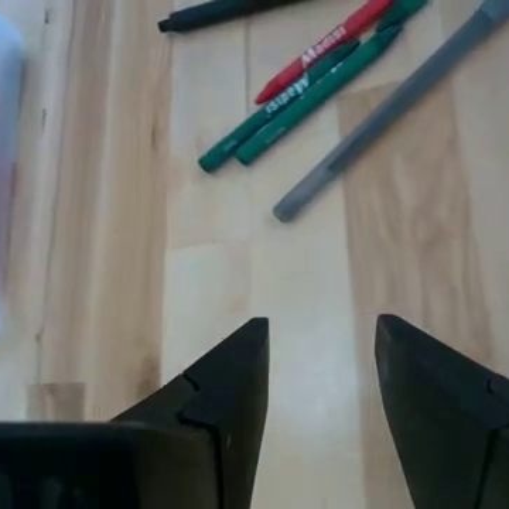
**Which half of the picture (right or left) would you mask so that the grey pen located at (x=410, y=86) disappears?**
right

**Which way should a virtual pan shift the view, right or left, so that the black pen located at (x=177, y=21) drifts toward the edge?**
right

**If the camera image were flipped horizontally, on which side of the black pen located at (x=177, y=21) would the grey pen located at (x=410, y=86) appear, left or right?**
left

**Tearing strips off a print of this image starting at its bottom, which of the green crayon located at (x=218, y=154) or the red crayon located at (x=341, y=33) is torn away first?**
the green crayon

**If a detector's box slid from the red crayon located at (x=341, y=33) onto the green crayon located at (x=218, y=154) by mistake, did it slide left or right?**
left

